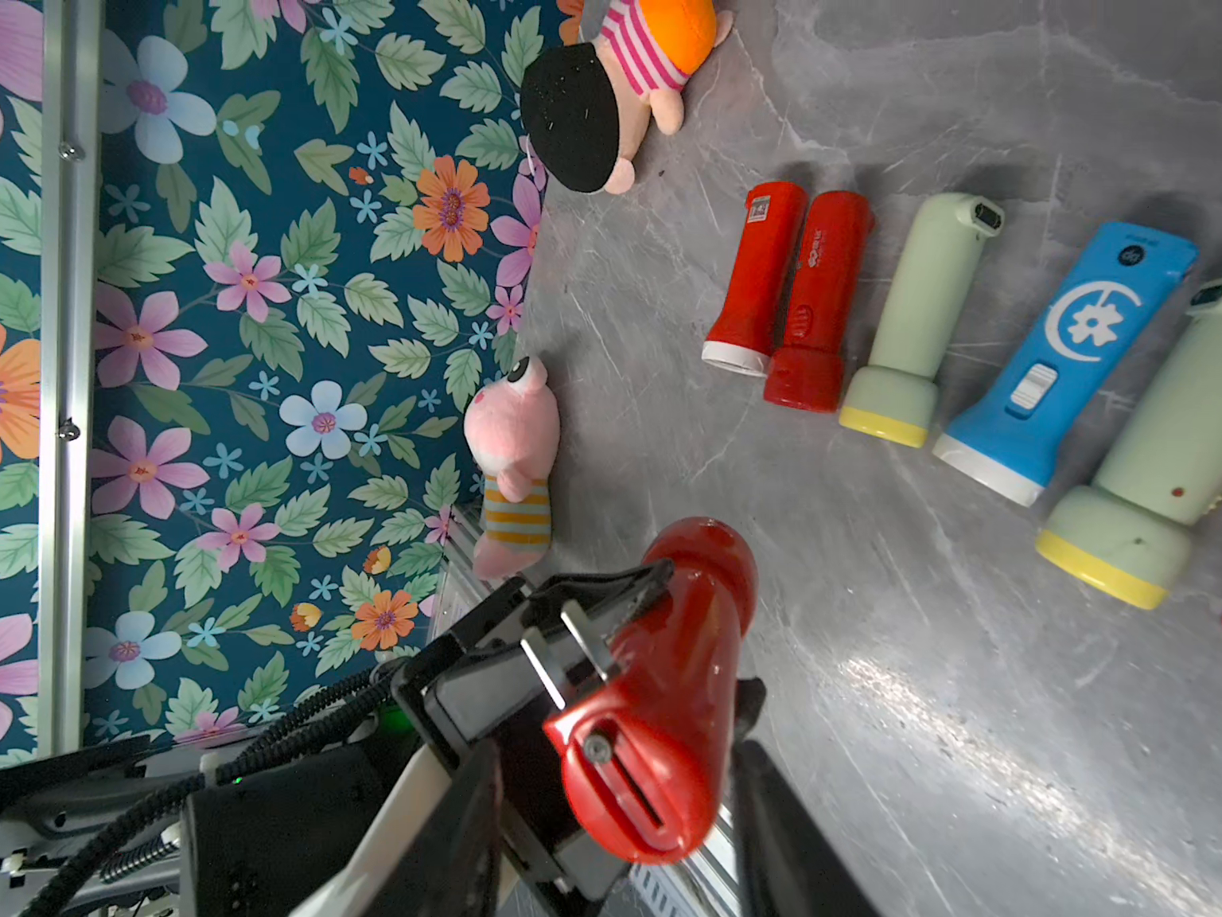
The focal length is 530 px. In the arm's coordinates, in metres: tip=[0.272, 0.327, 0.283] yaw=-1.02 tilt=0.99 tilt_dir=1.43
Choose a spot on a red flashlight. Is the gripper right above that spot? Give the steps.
Red flashlight: at (802, 386)
Where the gripper would land: (674, 744)
Gap right in the picture ≈ -0.086 m, ignoring height (the point only appears right of the landing spot because of the viewpoint)
Gap up in the picture ≈ 0.118 m
Picture right, in the arm's axes = (cos(yaw), sin(yaw)) = (cos(-1.02), sin(-1.02)) = (0.523, -0.852)
Picture up, in the arm's axes = (-sin(yaw), cos(yaw)) = (0.852, 0.523)
Move = gap right * picture right + gap up * picture up = -0.086 * (0.523, -0.852) + 0.118 * (0.852, 0.523) = (0.056, 0.135) m
Target = tip + move = (0.272, 0.327) + (0.056, 0.135) = (0.328, 0.462) m
Length of the move = sqrt(0.056^2 + 0.135^2) = 0.146 m
Lined up (within 0.02 m)? 0.146 >= 0.02, so no
